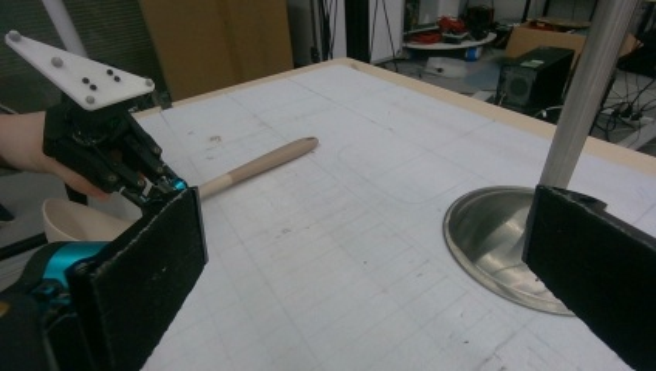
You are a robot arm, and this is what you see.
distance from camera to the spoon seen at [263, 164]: 40.0 centimetres
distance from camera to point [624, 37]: 19.0 centimetres
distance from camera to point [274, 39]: 197.0 centimetres
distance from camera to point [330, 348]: 22.2 centimetres
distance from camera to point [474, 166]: 38.2 centimetres
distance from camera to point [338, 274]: 27.2 centimetres
